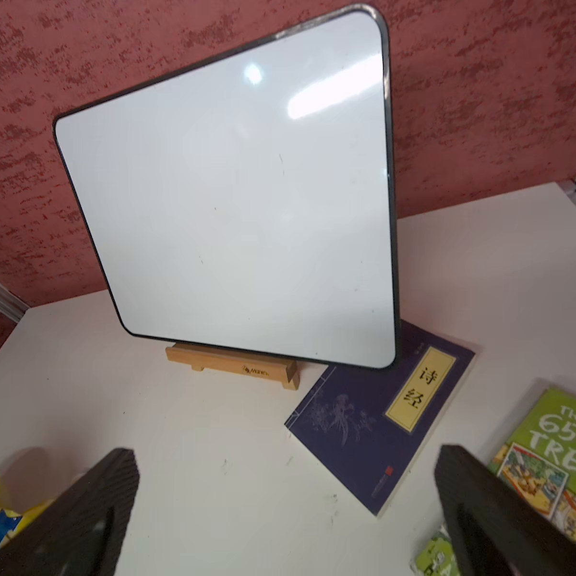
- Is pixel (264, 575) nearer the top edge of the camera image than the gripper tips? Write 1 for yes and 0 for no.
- 0.
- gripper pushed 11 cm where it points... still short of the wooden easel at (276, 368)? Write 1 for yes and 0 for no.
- 1
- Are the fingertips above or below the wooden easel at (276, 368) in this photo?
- In the photo, the fingertips are below the wooden easel at (276, 368).
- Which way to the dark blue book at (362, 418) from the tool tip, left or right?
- My answer: right.
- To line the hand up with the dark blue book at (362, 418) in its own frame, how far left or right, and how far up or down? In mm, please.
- The gripper should go 85 mm right and 192 mm down.
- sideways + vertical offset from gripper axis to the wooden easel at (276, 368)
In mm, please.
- To center the wooden easel at (276, 368) on the tool axis, the gripper moves 9 mm left and 161 mm down.
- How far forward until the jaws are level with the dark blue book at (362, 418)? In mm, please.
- Roughly 190 mm.
